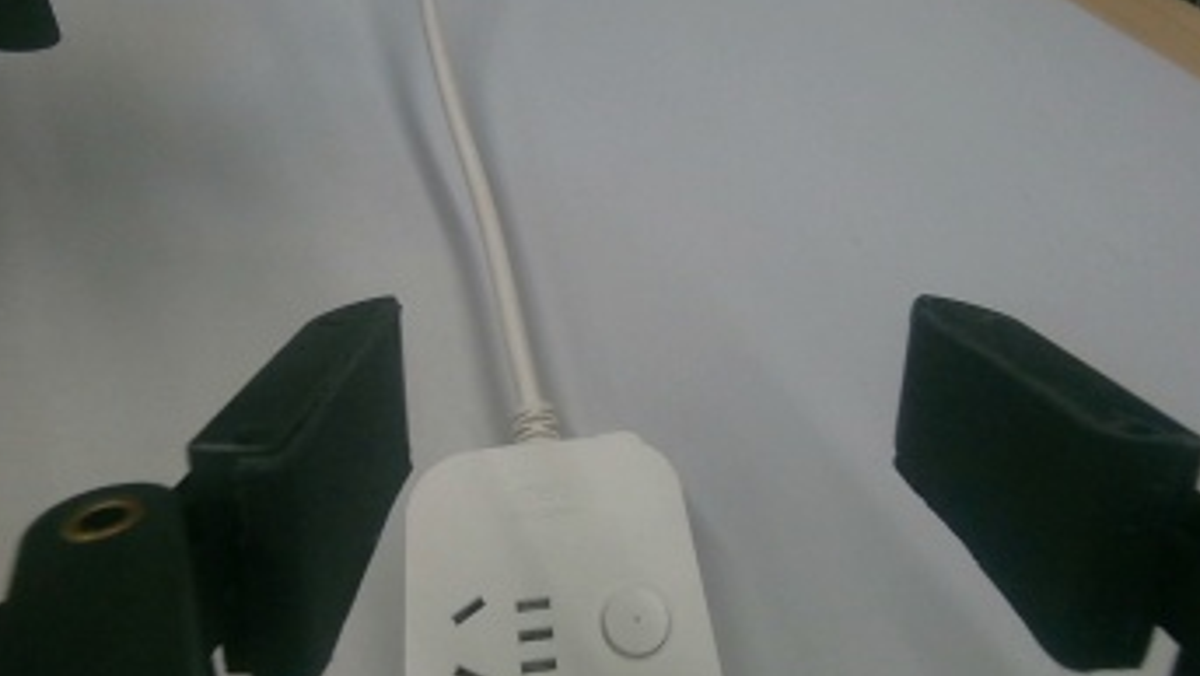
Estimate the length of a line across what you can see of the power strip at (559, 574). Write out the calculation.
True size ≈ 6.7 cm
Edge pixels: (407, 574), (697, 574)
Size in the image = 697 − 407 = 290 px
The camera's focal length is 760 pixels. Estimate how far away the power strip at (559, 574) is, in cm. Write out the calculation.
Distance = focal length × true size ÷ size in the image = 760 × 6.7 ÷ 290 = 17.6 cm
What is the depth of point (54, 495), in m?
0.212
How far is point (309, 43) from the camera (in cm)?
34.3
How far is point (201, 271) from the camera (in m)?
0.262
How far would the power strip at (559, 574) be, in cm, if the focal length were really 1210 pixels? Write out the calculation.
Distance = focal length × true size ÷ size in the image = 1210 × 6.7 ÷ 290 = 28.0 cm
